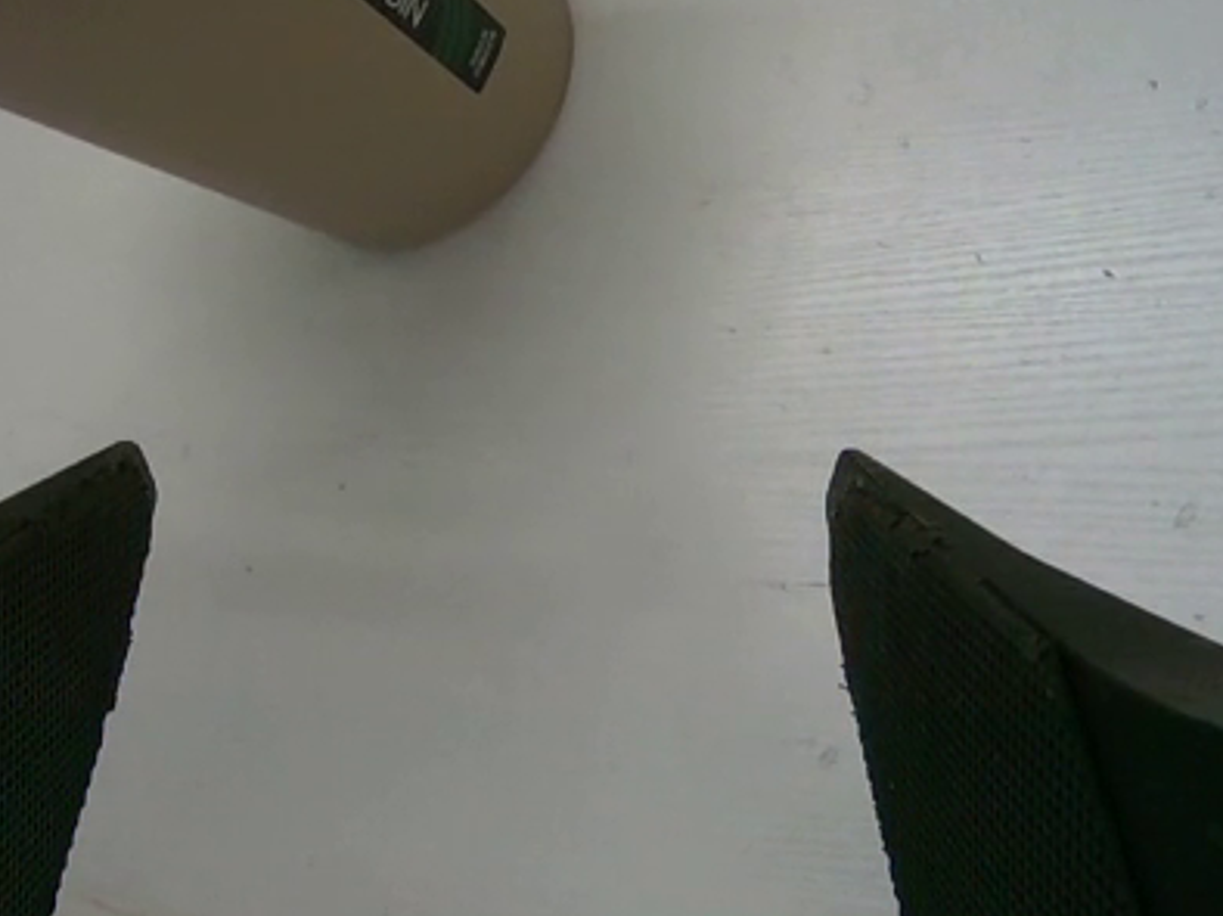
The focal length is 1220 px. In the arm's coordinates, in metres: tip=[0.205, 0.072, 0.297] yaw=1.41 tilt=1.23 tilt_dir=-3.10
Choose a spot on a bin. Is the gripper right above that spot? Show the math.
Bin: pixel (339, 54)
Spot straight below the gripper: (943, 612)
Offset right in the image: about -0.148 m
Offset up in the image: about 0.170 m
Image right, in the arm's axes = (cos(yaw), sin(yaw)) = (cos(1.41), sin(1.41)) = (0.160, 0.987)
Image up, in the arm's axes = (-sin(yaw), cos(yaw)) = (-0.987, 0.160)
Move = offset right * image right + offset up * image up = -0.148 * (0.160, 0.987) + 0.170 * (-0.987, 0.160) = (-0.191, -0.119) m
New position = tip + move = (0.205, 0.072) + (-0.191, -0.119) = (0.014, -0.047) m
Distance to move = sqrt((-0.191)^2 + (-0.119)^2) = 0.225 m
Lined up (within 0.02 m)? 0.225 >= 0.02, so no
